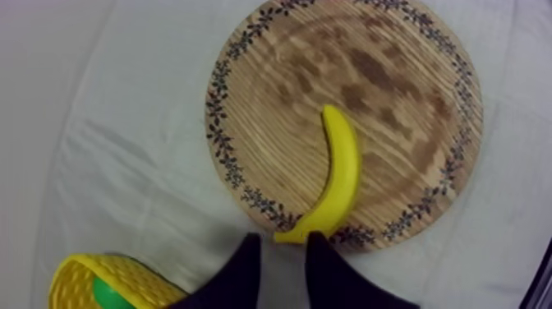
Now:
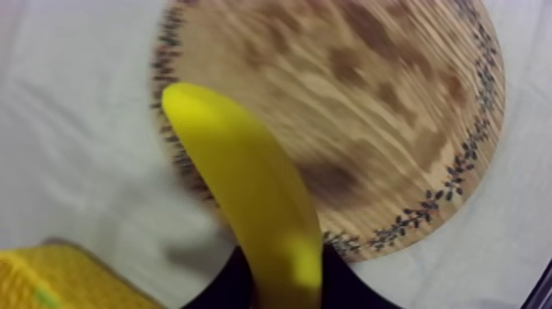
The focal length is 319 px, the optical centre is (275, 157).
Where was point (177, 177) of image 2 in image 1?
[228, 191]
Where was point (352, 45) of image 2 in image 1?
[358, 82]
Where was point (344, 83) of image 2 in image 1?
[354, 111]
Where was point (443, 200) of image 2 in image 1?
[439, 194]
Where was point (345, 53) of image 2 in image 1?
[353, 88]
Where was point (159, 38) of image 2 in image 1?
[213, 84]
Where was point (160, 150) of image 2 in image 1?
[215, 171]
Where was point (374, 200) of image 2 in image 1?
[384, 199]
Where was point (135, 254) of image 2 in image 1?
[188, 261]
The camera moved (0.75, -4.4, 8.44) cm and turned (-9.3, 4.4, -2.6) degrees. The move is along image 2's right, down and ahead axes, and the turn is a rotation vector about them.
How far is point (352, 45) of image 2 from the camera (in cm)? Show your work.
Same point in image 1: (358, 82)
Lens distortion: too large to triangulate
Estimated depth ≈ 26.6 cm
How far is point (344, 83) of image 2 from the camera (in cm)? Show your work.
Same point in image 1: (354, 111)
Lens distortion: small
With the camera's turn undone = (354, 111) rotated by (9.3, -4.4, 2.6) degrees = (334, 61)
Shift in y = 61 − 83 = -22 px
Pixels from centre = 61 − 157 = -96 px
Depth = (focal length × move down − pixels from centre × move ahead) / shift = (319 × (-4.4) − (-96) × 8.44) / (-22) = (-1403.6 − (-810.24)) / (-22) = -593.36 / (-22) = 27.0 cm
